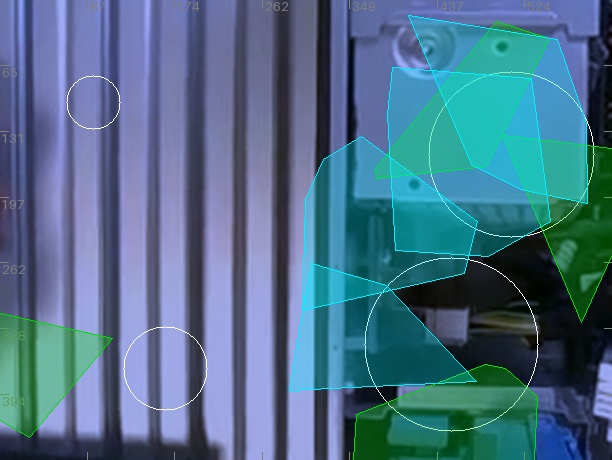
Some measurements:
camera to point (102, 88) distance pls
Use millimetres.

454 mm

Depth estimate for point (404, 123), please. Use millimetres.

252 mm

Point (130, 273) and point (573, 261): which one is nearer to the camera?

Point (573, 261)

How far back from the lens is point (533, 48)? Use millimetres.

245 mm

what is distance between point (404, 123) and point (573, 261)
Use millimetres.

160 mm

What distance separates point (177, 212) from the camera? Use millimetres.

443 mm

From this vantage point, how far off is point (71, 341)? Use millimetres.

453 mm

